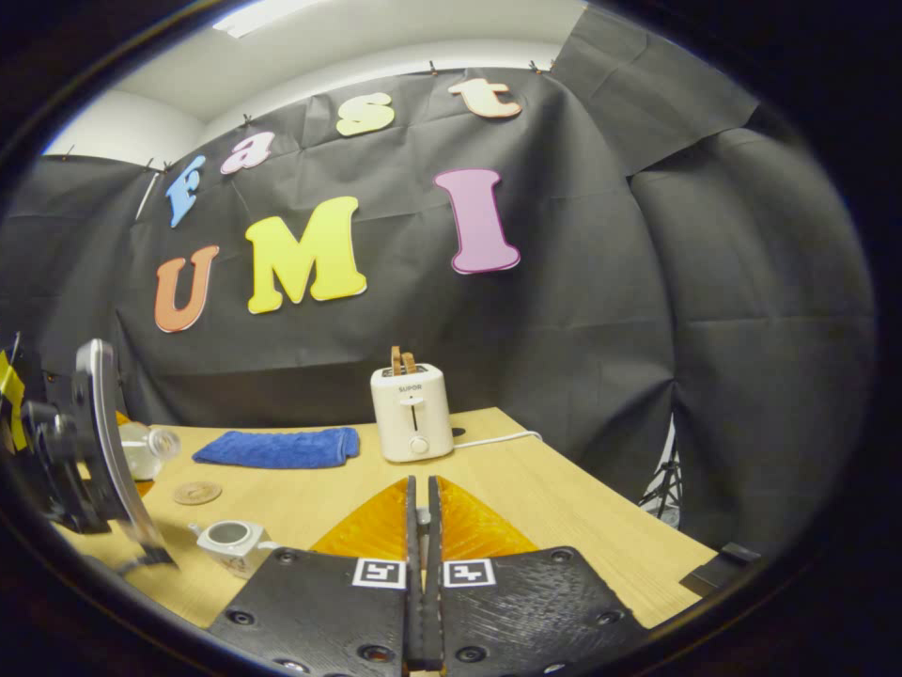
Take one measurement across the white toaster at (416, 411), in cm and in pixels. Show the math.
Actual size ≈ 12.1 cm
Edge pixels: (376, 418), (447, 406)
Size in pixels = sqrt((447 - 376)^2 + (418 - 406)^2) = 72 px
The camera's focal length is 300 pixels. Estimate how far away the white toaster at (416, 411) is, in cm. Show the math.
Depth = focal length * actual size / size in pixels = 300 * 12.1 / 72 = 50.4 cm
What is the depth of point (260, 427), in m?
0.71
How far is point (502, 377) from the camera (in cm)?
70.6
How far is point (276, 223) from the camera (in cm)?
72.5
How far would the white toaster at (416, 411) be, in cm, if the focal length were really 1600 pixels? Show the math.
Depth = focal length * actual size / size in pixels = 1600 * 12.1 / 72 = 268.9 cm
